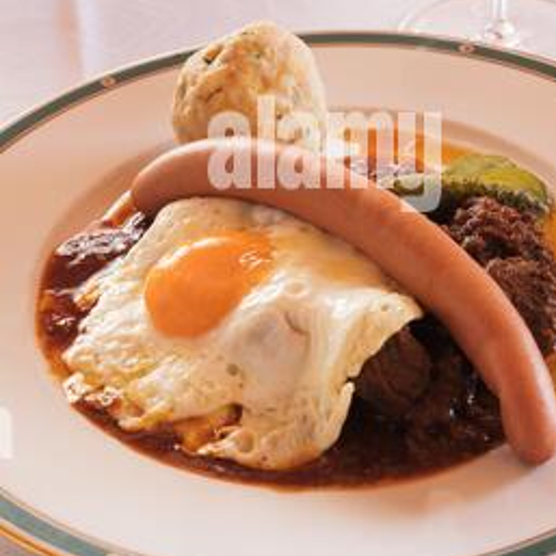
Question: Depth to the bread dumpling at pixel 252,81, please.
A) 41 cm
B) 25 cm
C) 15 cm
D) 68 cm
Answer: D) 68 cm

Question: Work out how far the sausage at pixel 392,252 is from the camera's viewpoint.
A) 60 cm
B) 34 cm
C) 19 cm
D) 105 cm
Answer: A) 60 cm

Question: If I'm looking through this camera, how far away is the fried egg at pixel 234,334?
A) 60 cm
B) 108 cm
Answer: A) 60 cm

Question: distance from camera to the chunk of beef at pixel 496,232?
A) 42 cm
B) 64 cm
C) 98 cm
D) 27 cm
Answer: B) 64 cm

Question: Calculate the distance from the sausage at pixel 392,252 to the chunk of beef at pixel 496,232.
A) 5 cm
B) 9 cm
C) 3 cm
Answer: A) 5 cm

